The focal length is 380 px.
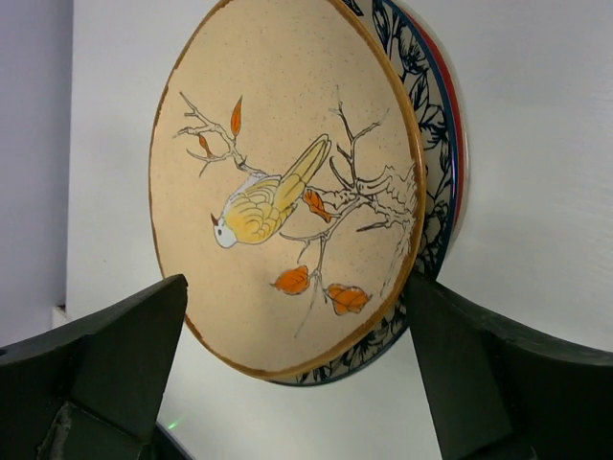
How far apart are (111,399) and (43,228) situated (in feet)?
1.752

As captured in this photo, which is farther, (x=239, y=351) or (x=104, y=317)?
(x=239, y=351)

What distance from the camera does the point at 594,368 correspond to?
0.170 feet

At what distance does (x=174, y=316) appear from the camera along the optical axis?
135mm

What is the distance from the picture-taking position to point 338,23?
155mm

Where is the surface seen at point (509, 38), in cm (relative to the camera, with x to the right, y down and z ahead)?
(9.4, -9.1, 17.5)

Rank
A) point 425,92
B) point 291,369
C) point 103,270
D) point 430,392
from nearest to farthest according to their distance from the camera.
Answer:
point 430,392 → point 425,92 → point 291,369 → point 103,270

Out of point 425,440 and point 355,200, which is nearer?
point 355,200

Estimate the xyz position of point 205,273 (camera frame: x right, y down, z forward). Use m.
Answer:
(-0.063, 0.025, 0.233)

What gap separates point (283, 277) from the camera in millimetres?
203

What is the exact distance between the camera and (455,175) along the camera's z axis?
0.487 ft

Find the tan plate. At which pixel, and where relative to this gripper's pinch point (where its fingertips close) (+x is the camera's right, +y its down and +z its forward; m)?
(287,192), offset (-0.005, -0.040, 0.047)

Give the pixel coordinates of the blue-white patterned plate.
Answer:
(436,206)

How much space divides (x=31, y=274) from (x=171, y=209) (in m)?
0.416

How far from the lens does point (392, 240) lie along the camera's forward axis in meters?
0.152

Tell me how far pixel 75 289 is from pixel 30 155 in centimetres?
18.7

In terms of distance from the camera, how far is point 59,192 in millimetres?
517

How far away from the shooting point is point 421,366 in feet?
0.426

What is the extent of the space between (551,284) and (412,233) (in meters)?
0.083
